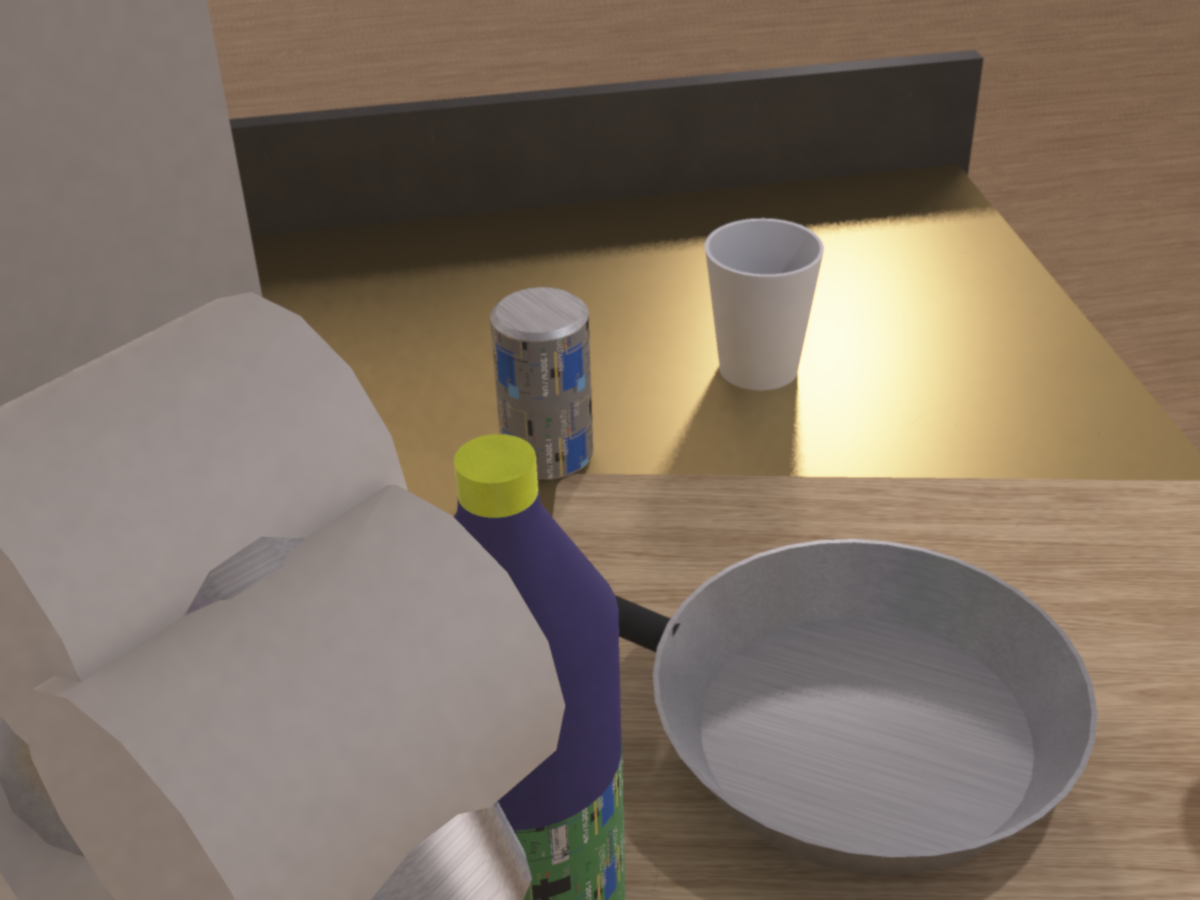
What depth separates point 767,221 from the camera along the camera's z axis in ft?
3.67

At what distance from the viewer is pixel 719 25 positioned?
402.0cm

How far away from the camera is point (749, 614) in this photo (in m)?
0.90

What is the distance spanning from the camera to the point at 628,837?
2.591ft

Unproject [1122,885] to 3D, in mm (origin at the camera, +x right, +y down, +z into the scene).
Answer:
(267, 222, 757)

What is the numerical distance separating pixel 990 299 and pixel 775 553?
427 millimetres

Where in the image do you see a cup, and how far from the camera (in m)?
(761, 303), 1.068 m

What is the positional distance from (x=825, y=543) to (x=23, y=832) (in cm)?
50.6

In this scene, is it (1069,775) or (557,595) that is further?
(1069,775)

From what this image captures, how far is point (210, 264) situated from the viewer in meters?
0.59

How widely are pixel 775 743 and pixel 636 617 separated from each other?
10.6 cm

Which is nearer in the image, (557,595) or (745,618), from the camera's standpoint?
(557,595)

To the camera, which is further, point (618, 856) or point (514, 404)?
point (514, 404)

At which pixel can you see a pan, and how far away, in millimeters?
(870, 702), 858 millimeters

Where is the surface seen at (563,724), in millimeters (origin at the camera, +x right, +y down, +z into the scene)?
(-14, 106, 573)

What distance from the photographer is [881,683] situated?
0.87 metres

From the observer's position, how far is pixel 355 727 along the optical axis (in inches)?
14.90

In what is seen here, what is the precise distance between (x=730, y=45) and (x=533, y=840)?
3.54 metres

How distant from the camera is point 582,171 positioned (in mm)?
1361
